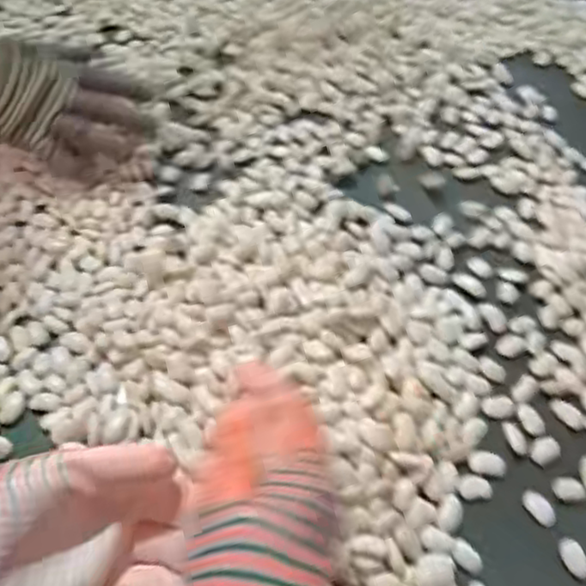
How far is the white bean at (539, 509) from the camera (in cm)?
42.9
